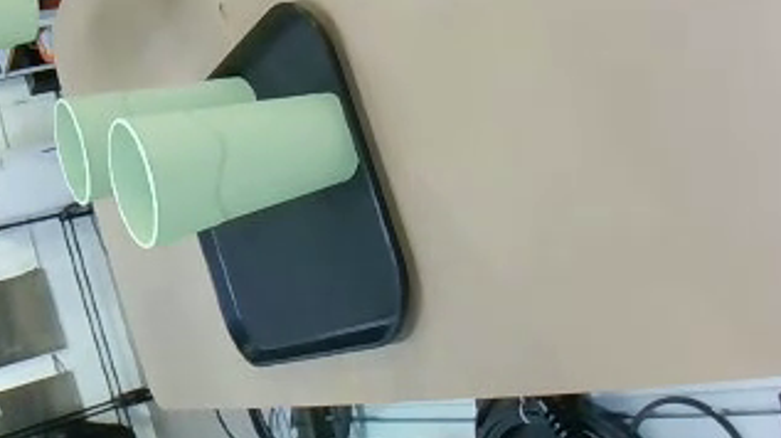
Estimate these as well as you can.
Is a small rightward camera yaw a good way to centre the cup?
no
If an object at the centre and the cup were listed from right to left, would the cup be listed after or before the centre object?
after
